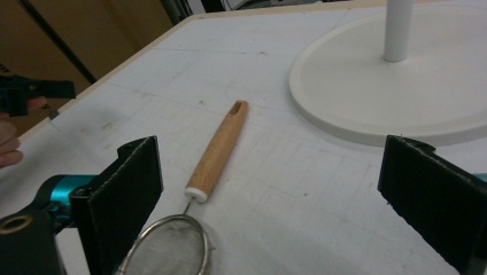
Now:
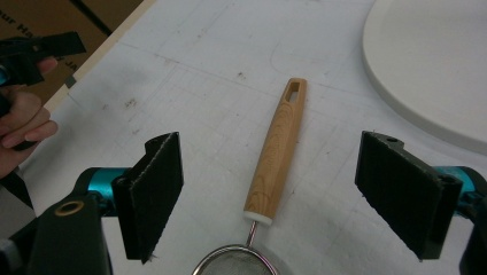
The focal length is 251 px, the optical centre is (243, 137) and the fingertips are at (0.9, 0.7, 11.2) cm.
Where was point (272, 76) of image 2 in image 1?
[225, 102]
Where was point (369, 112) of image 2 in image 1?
[290, 122]
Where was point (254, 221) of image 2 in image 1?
[192, 195]
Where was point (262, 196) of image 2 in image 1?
[200, 176]
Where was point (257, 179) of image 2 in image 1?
[198, 165]
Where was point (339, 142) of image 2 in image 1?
[266, 143]
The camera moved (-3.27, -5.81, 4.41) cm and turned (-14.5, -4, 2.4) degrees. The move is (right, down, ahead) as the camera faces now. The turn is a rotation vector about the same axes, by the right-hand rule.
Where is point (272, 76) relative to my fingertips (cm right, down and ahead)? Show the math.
Same point in image 1: (225, 102)
Lens distortion: small
Corrected for the turn = (225, 102) rotated by (14.5, 4, -2.4) degrees = (239, 34)
Disparity in y = 34 − 76 = -42 px
Pixels from centre = 34 − 137 = -103 px
Depth = (focal length × move down − pixels from centre × move ahead) ÷ disparity = (251 × (-5.81) − (-103) × 4.41) ÷ (-42) = (-1458.31 − (-454.23)) ÷ (-42) = -1004.08 ÷ (-42) = 23.9 cm
Right of the camera = (x − centre x) × depth ÷ focal length = (272 − 243) × 23.9 ÷ 251 = 2.8 cm
Down from the camera = (y − centre y) × depth ÷ focal length = (76 − 137) × 23.9 ÷ 251 = -5.8 cm
From the fingertips = (right, down, depth) − fingertips = (2.8, -5.8, 23.9) − (0.9, 0.7, 11.2) = (1.9, -6.5, 12.7) cm
Would closing now pinch that exact spot? no
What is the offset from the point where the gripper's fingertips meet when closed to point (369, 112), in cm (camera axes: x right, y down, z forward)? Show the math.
Same point in image 1: (290, 122)
Lens distortion: small
Corrected for the turn = (290, 122) rotated by (14.5, 4, -2.4) degrees = (309, 52)
Disparity in x = 309 − 369 = -60 px
Pixels from centre = 309 − 243 = 66 px
Depth = (focal length × move right − pixels from centre × move ahead) ÷ disparity = (251 × (-3.27) − 66 × 4.41) ÷ (-60) = (-820.77 − 291.06) ÷ (-60) = -1111.83 ÷ (-60) = 18.5 cm
Right of the camera = (x − centre x) × depth ÷ focal length = (369 − 243) × 18.5 ÷ 251 = 9.3 cm
Down from the camera = (y − centre y) × depth ÷ focal length = (112 − 137) × 18.5 ÷ 251 = -1.8 cm
From the fingertips = (right, down, depth) − fingertips = (9.3, -1.8, 18.5) − (0.9, 0.7, 11.2) = (8.4, -2.5, 7.3) cm
Would closing now pinch that exact spot? no
